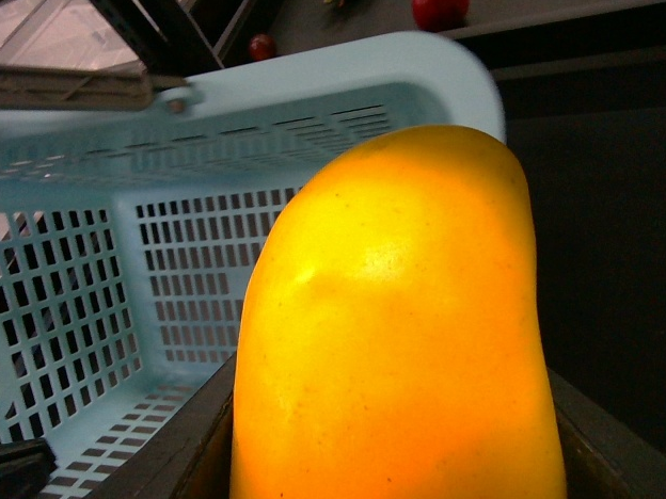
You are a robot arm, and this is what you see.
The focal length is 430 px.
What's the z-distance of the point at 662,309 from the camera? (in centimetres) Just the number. 38.9
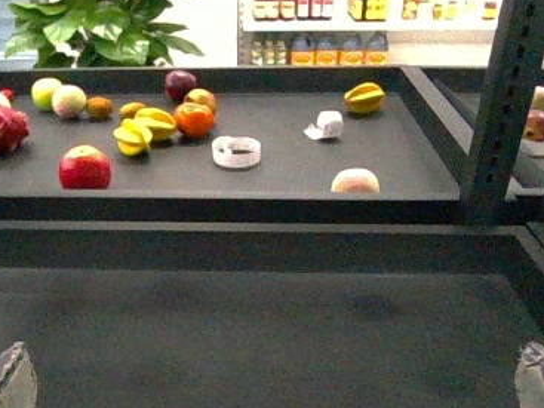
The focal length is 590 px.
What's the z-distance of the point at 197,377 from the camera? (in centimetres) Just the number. 66.6
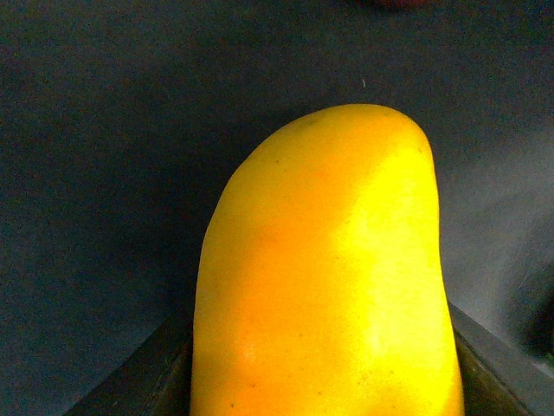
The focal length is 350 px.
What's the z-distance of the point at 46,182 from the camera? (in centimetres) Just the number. 12.0
